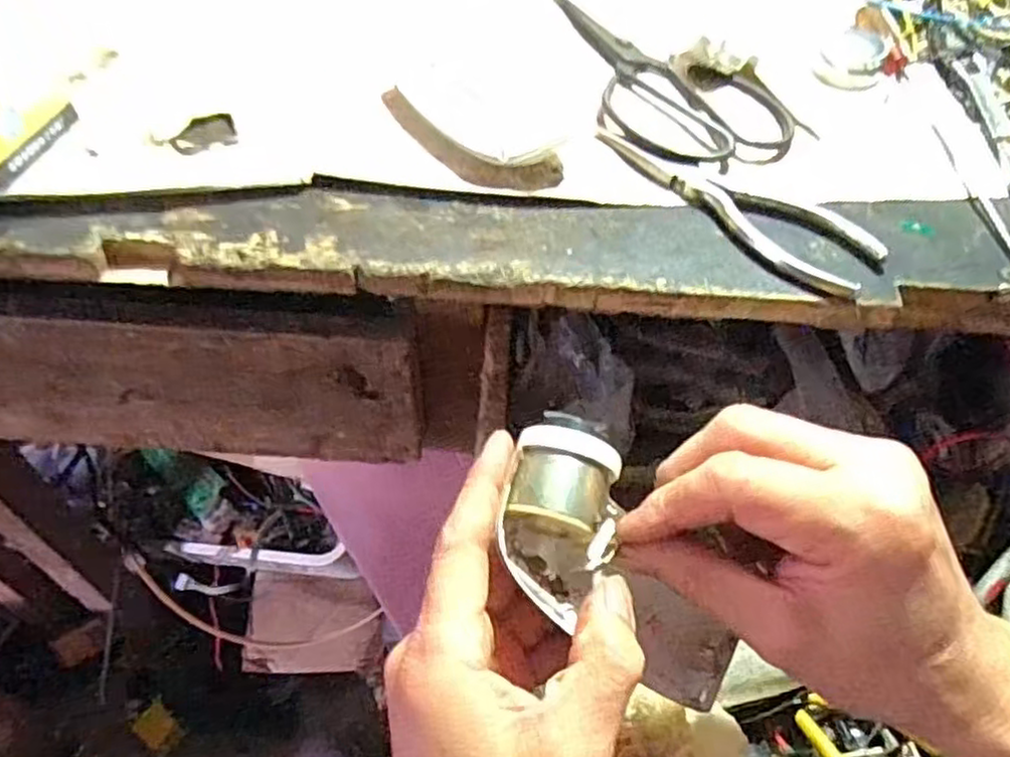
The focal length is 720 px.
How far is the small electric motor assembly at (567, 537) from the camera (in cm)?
26.5
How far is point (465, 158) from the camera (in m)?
0.370
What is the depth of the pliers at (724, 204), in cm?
35.4
